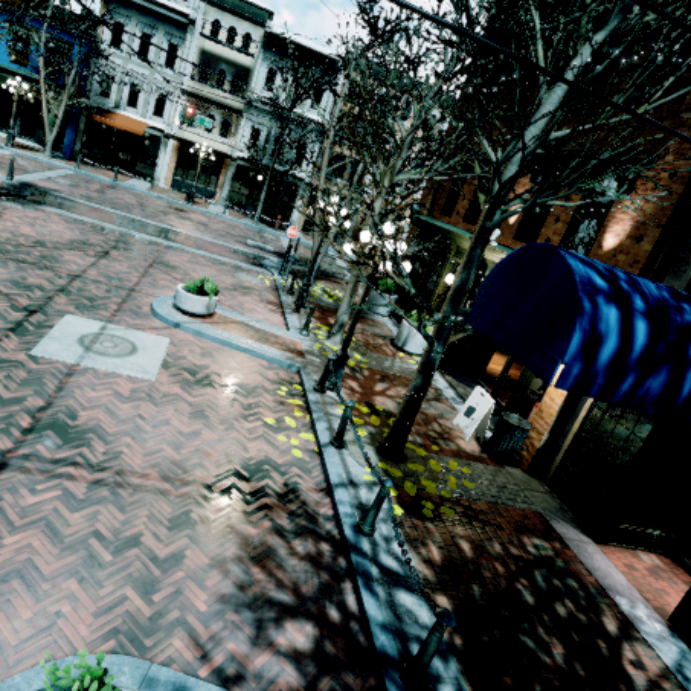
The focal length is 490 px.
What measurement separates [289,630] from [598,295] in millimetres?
4556

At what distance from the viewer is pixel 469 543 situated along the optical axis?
23.7 feet

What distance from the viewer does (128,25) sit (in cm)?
2843

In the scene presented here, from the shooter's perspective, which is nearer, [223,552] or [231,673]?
[231,673]

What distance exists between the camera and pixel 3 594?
4297 mm

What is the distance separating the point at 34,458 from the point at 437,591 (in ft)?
17.0

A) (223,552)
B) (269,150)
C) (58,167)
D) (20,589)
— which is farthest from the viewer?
(269,150)

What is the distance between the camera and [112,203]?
71.4 ft

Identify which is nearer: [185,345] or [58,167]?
[185,345]

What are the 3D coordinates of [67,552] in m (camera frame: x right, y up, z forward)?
(-2.81, -2.08, 4.89)

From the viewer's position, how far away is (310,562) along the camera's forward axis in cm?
596

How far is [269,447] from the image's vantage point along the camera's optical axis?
791cm

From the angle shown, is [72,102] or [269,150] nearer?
[72,102]

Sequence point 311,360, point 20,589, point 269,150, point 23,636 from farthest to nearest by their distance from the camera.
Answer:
point 269,150 > point 311,360 > point 20,589 > point 23,636

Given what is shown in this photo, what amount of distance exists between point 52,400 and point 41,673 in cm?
425

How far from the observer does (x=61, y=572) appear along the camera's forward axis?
184 inches

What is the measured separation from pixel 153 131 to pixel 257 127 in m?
6.59

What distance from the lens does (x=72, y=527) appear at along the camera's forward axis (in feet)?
17.0

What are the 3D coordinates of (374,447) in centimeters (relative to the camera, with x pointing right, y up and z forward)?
(50, -181, 881)

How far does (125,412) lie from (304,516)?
3.18 meters

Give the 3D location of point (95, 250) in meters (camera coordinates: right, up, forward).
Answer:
(-7.58, 2.88, 14.40)

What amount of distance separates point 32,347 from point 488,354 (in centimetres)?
1164

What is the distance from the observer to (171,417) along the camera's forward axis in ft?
25.4
